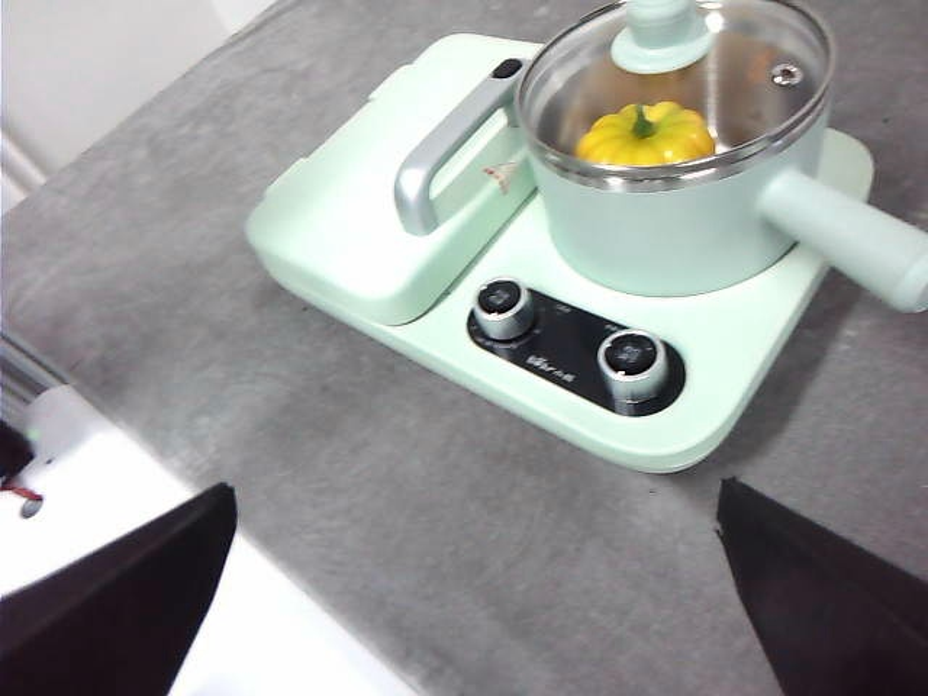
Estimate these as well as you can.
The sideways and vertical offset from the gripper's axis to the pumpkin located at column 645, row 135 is 3.8 inches right and 1.9 inches up.
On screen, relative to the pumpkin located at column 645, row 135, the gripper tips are lower.
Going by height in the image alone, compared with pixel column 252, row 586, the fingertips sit higher.
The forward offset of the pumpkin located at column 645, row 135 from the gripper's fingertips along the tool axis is 11.1 inches.
